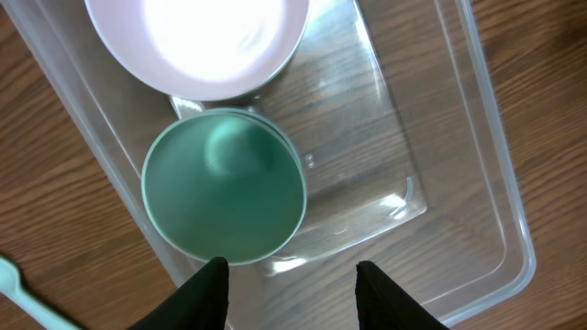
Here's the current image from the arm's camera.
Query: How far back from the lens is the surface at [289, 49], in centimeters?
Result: 16.9 cm.
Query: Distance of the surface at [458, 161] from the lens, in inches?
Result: 10.1 in.
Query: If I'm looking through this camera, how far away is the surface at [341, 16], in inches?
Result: 8.8 in.
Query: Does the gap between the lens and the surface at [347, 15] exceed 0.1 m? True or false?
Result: True.
